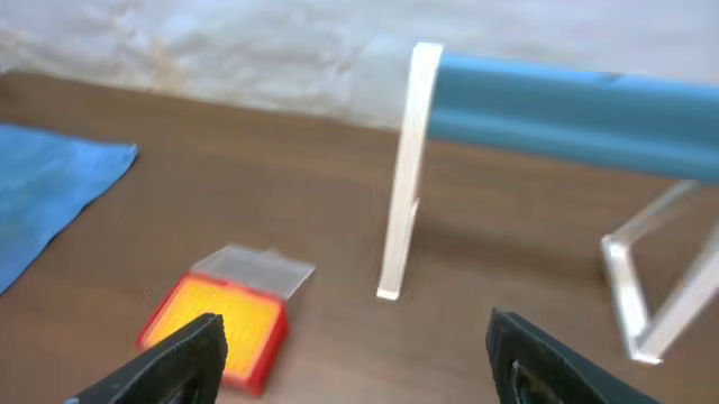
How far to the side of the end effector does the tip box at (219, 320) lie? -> Left: 3.6 centimetres.
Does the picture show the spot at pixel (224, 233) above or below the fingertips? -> Above.
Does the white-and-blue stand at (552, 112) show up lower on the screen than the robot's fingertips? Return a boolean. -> False.
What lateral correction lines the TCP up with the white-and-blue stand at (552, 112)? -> Right: 15.3 centimetres.
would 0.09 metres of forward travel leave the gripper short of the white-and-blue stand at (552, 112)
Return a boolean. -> True
